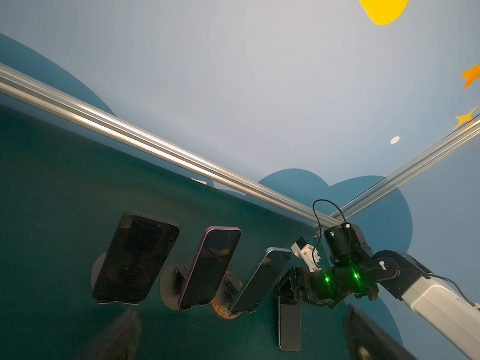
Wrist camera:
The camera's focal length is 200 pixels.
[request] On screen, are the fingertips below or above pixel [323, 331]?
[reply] above
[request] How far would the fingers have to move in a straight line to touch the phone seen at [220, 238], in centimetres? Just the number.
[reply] 21.4
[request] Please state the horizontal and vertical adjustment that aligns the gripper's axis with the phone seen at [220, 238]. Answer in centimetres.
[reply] left: 2.8 and down: 10.0
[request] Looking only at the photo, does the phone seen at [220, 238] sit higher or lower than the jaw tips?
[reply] higher
